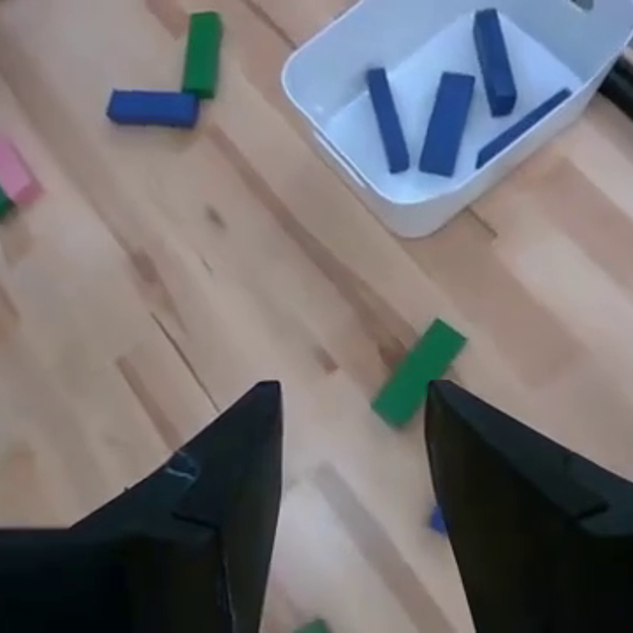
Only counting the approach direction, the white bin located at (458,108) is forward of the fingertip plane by 34 centimeters.
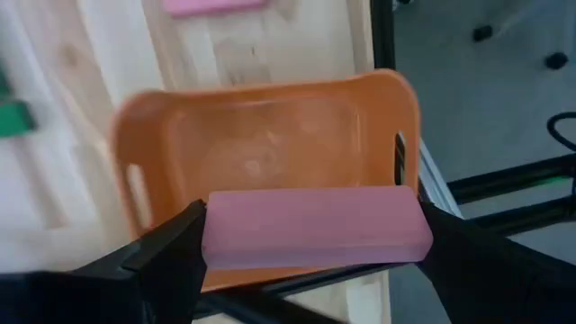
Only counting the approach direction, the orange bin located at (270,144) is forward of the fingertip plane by 16 centimeters.
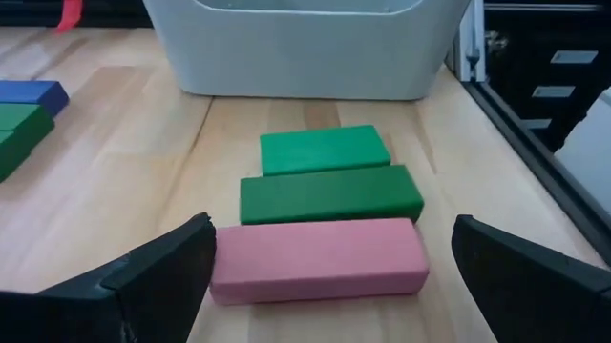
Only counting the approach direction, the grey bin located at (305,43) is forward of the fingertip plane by 10 centimeters.
